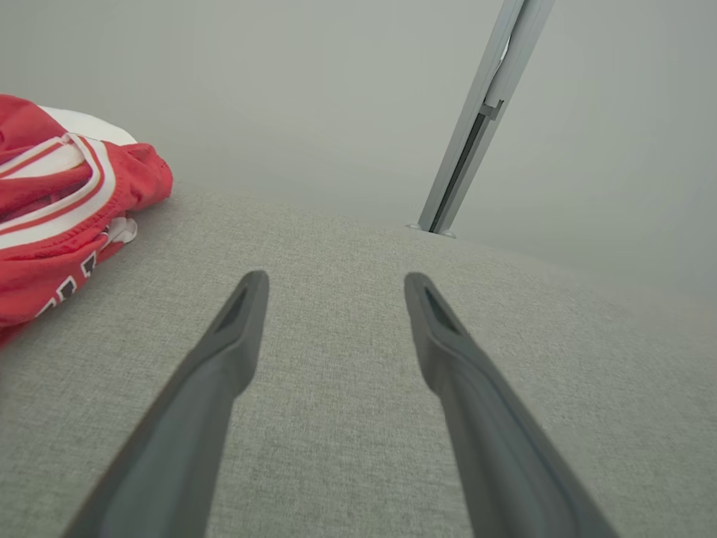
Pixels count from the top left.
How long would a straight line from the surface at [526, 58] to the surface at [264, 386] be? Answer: approximately 25.9 inches
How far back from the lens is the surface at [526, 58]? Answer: approximately 23.4 inches
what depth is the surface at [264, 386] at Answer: approximately 8.1 inches
